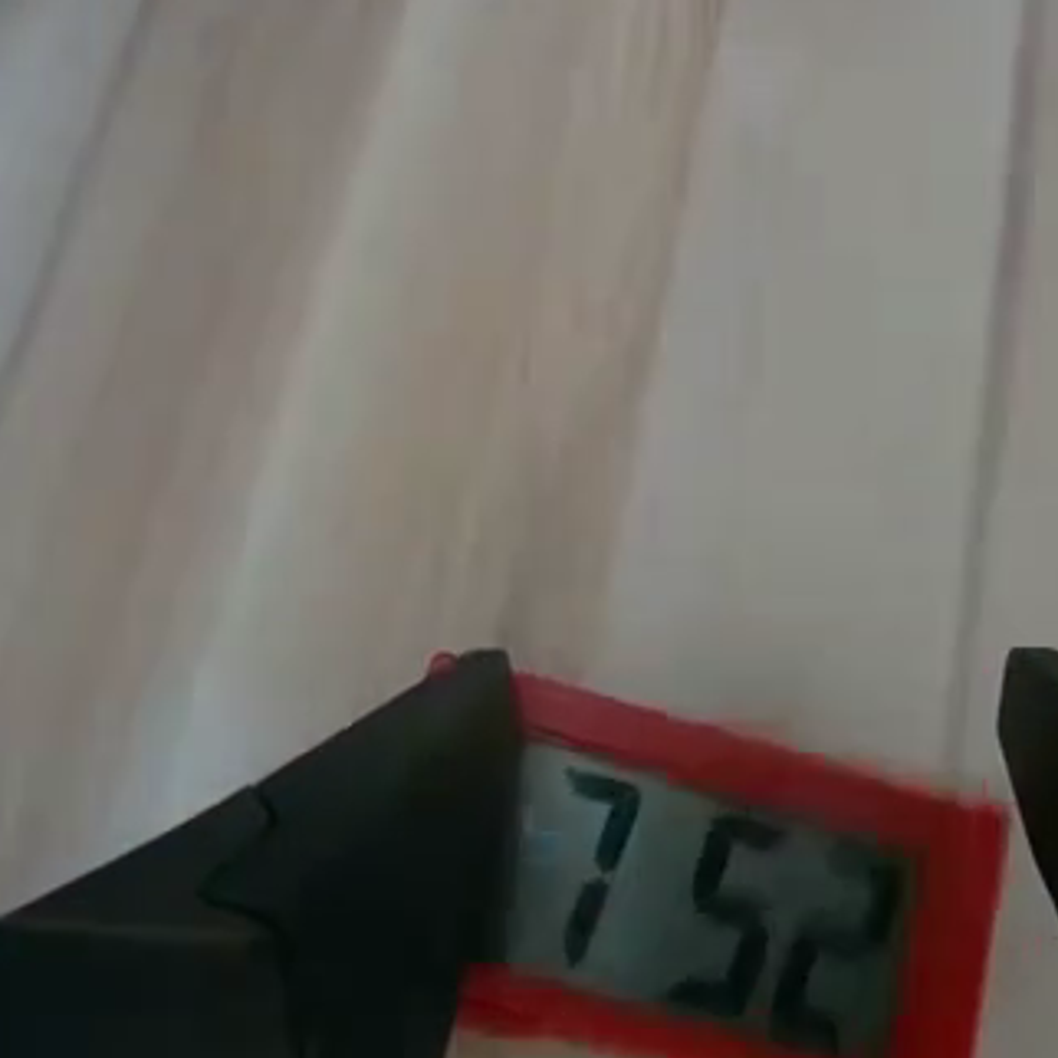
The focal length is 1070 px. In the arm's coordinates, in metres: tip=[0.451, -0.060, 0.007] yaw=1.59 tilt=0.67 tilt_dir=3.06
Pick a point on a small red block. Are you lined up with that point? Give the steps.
Small red block: at (734, 905)
Going straight down, the gripper lands at: (749, 718)
Error right in the image ~ -0.004 m
Error up in the image ~ -0.020 m
Image right, in the arm's axes = (cos(yaw), sin(yaw)) = (cos(1.59), sin(1.59)) = (-0.019, 1.000)
Image up, in the arm's axes = (-sin(yaw), cos(yaw)) = (-1.000, -0.019)
Move = error right * image right + error up * image up = -0.004 * (-0.019, 1.000) + (-0.020) * (-1.000, -0.019) = (0.020, -0.004) m
New position = tip + move = (0.451, -0.060) + (0.020, -0.004) = (0.471, -0.064) m
Distance to move = sqrt(0.020**2 + (-0.004)**2) = 0.02040 m
Lined up (within 0.02 m)? 0.02040 >= 0.02, so no
